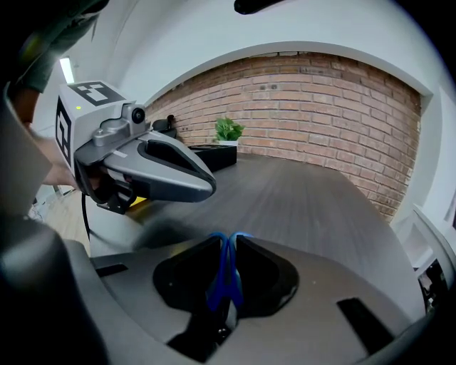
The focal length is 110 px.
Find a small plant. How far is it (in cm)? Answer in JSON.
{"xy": [228, 131], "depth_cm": 51.1}
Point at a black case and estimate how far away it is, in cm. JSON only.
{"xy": [210, 156], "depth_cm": 35.8}
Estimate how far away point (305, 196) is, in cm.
23.1
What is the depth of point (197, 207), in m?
0.202
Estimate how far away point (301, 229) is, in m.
0.144
